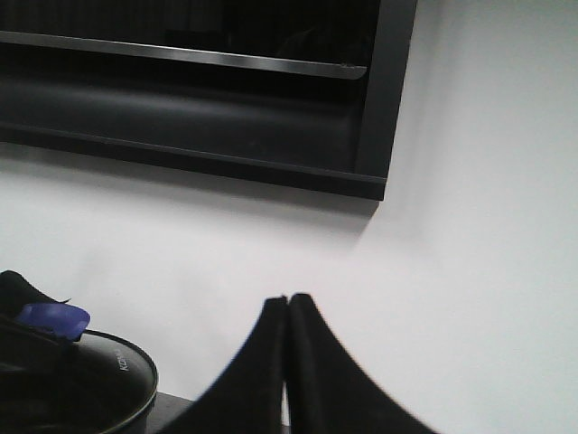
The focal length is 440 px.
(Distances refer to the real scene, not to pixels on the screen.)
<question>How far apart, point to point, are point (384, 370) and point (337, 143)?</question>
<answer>11.1in</answer>
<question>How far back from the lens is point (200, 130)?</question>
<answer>20.1in</answer>
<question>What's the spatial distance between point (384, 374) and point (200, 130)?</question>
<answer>14.4in</answer>
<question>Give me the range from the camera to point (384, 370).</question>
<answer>21.4in</answer>
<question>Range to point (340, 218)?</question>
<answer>21.0in</answer>
